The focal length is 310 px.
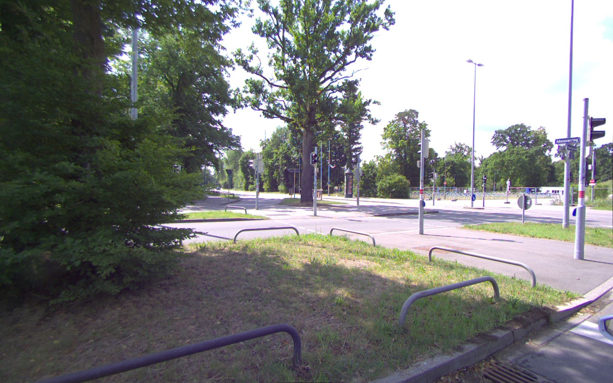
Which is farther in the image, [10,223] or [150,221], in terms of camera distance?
[150,221]

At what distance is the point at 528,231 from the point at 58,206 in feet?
41.1

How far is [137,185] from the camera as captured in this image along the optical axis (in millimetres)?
3656

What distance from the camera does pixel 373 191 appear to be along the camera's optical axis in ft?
192

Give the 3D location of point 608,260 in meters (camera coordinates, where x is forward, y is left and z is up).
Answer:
(6.74, -6.43, -1.38)

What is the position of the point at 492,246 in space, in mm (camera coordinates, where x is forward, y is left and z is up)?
(7893, -4606, -1274)

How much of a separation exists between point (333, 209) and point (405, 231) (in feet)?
27.7

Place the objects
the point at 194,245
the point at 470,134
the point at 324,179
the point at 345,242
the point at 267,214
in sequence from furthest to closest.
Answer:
the point at 324,179
the point at 470,134
the point at 267,214
the point at 345,242
the point at 194,245

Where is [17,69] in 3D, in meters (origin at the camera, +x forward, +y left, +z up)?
(3.43, 3.18, 1.30)

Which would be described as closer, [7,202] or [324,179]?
[7,202]

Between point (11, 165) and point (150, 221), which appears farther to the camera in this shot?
point (150, 221)

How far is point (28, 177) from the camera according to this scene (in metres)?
2.98

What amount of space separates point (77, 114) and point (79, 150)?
434 mm

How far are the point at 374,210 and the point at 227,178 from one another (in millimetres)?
19332

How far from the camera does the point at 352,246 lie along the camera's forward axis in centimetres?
729

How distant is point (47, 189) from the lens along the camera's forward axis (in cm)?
324

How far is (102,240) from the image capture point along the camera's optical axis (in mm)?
3569

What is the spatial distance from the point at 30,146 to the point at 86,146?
0.53 meters

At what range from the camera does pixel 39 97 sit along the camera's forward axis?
355 cm

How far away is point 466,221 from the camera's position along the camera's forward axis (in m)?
14.0

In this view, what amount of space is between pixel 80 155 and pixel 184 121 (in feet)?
89.4

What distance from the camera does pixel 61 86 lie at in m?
3.54

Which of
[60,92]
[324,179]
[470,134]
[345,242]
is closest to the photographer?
[60,92]
